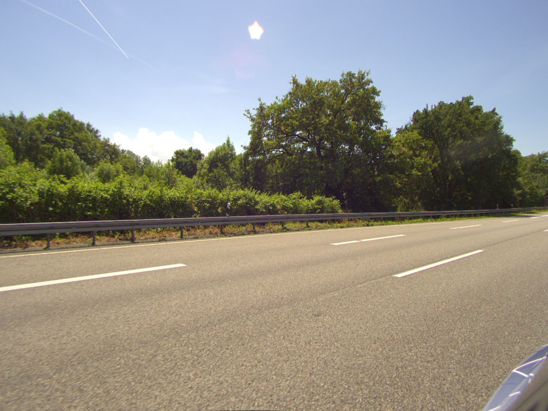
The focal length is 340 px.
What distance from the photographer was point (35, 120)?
69042mm

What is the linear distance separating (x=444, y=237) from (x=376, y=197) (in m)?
18.7

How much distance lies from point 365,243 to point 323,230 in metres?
5.06

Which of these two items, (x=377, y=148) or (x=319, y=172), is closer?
(x=319, y=172)

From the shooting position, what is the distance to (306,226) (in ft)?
60.5

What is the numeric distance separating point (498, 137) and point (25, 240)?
176ft

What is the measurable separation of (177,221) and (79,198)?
3.88m

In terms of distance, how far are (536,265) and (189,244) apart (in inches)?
368

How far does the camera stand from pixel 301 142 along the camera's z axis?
44.1 metres

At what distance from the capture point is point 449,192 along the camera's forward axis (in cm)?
4978

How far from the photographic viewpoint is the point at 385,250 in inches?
412

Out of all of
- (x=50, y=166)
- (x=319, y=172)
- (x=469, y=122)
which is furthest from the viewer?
(x=469, y=122)

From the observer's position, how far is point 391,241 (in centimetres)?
1281

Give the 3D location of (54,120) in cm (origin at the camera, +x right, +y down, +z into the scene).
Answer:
(-4765, -1777, 7064)

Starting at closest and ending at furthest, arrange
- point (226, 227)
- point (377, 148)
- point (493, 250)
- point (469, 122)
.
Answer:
point (493, 250) → point (226, 227) → point (377, 148) → point (469, 122)

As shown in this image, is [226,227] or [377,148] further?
[377,148]

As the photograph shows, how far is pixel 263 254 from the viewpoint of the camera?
30.2ft

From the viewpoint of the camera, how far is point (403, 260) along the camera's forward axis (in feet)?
29.0

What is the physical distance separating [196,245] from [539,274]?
879 cm

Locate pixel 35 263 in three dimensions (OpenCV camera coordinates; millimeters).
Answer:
(-5506, 1291, 7509)

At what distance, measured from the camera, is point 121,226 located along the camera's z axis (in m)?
11.3

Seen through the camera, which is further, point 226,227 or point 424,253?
point 226,227

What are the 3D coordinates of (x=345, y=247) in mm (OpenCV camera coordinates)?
(2257, 1277, 10986)
